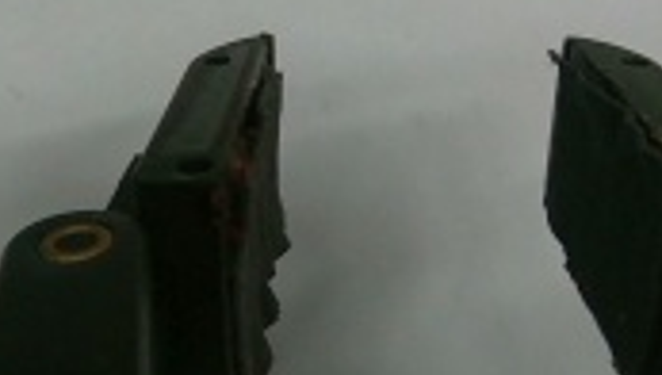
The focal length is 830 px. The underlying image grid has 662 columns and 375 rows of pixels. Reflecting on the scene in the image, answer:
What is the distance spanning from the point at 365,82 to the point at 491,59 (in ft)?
0.09

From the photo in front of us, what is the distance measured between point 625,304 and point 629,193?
0.01 m

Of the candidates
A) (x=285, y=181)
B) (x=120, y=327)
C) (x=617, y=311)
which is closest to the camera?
(x=120, y=327)

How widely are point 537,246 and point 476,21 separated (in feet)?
0.15

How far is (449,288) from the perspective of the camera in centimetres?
13.8

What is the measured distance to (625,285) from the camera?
0.09 metres

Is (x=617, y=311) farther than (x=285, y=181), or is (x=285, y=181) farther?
(x=285, y=181)

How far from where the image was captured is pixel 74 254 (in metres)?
0.07

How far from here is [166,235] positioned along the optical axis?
0.253ft

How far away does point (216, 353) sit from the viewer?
3.20 inches

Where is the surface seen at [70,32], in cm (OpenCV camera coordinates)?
(-4.7, -2.8, 14.8)

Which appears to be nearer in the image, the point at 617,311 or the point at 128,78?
the point at 617,311

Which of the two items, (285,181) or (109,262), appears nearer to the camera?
(109,262)

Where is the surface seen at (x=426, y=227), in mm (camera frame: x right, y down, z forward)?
(16, 6, 142)

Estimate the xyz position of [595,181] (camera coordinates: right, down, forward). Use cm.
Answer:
(2.9, -0.1, 9.2)

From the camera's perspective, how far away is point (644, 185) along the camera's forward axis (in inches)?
3.17

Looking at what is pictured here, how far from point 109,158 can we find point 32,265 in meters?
0.07

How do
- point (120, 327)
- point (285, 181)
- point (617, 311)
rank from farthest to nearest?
point (285, 181) > point (617, 311) > point (120, 327)

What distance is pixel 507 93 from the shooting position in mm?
156

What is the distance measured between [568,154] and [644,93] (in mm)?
15

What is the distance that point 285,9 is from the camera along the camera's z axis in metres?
0.16

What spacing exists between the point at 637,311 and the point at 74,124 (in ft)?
0.32

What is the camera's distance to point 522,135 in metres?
0.15
